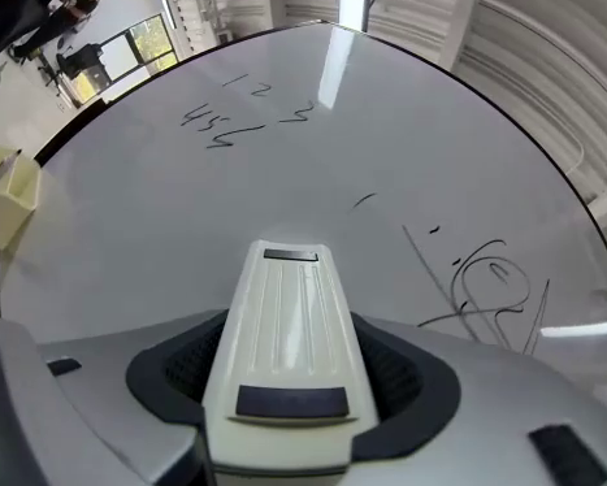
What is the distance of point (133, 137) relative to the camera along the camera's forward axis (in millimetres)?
167

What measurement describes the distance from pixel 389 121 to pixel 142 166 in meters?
0.277

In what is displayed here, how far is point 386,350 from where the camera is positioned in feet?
0.238

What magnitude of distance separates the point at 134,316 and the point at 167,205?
9.1 centimetres

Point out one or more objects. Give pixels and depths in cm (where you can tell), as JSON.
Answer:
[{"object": "scribble", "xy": [499, 293]}, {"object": "digits", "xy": [212, 122], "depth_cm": 17.6}, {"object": "eraser", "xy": [282, 324], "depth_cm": 8.4}]

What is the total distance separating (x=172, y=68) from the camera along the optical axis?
22.7 cm

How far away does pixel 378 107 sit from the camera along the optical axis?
19.7cm

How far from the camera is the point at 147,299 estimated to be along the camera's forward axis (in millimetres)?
117

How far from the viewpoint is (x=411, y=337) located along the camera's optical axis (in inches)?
5.07

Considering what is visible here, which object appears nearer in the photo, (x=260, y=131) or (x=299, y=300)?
(x=299, y=300)

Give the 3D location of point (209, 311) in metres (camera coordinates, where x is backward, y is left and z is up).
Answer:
(-0.119, 0.060, -0.046)

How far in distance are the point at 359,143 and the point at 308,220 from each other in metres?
0.100

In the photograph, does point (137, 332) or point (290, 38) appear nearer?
point (137, 332)

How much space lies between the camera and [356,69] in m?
0.231

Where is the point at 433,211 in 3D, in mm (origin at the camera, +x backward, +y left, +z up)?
(-154, -114, 24)

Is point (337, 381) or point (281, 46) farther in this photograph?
point (281, 46)

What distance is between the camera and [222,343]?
7.4 centimetres

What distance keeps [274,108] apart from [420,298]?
230mm
